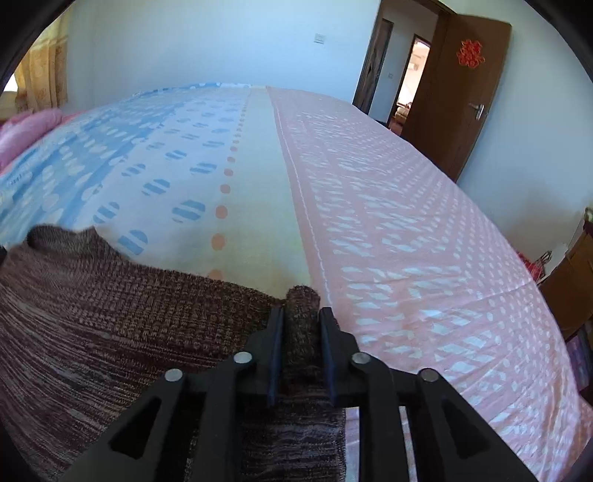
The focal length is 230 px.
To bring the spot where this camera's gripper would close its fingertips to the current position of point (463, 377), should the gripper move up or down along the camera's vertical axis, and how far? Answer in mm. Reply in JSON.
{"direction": "down", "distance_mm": 46}

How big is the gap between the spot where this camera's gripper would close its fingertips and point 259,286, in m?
0.032

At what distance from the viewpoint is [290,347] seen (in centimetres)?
9.6

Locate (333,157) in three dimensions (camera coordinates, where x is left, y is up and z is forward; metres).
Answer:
(-0.047, 0.137, 0.292)

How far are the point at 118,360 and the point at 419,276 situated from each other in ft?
0.681

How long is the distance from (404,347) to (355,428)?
59 mm

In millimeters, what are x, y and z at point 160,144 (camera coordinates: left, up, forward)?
(192, 155, 246)

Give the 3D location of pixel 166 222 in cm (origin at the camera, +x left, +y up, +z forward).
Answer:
(10.4, 2.7, 15.6)

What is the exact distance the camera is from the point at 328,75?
1.436m

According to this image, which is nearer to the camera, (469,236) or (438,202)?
(469,236)

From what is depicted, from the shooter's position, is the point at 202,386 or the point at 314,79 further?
the point at 314,79

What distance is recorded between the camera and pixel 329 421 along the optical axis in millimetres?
78

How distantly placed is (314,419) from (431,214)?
0.255 m

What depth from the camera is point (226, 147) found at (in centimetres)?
25.8

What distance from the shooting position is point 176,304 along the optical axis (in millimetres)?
102

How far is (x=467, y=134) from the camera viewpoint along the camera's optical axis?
1320mm

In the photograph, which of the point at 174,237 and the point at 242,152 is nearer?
the point at 174,237

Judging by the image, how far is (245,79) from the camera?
134.8 cm

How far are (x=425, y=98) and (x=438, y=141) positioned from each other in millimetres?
534

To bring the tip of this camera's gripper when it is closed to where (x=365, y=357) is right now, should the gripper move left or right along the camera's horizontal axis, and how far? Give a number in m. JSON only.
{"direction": "right", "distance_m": 0.023}

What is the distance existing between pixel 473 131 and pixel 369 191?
194.3 cm

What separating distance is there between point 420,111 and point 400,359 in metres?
2.572

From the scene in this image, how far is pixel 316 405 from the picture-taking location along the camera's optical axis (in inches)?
3.21

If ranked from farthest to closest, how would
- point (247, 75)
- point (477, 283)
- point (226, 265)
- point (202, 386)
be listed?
point (247, 75)
point (477, 283)
point (226, 265)
point (202, 386)

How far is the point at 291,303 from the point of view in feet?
0.371

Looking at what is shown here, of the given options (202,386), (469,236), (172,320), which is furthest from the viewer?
(469,236)

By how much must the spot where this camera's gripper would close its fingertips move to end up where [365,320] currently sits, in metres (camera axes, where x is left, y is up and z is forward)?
(-0.040, -0.003, 0.005)
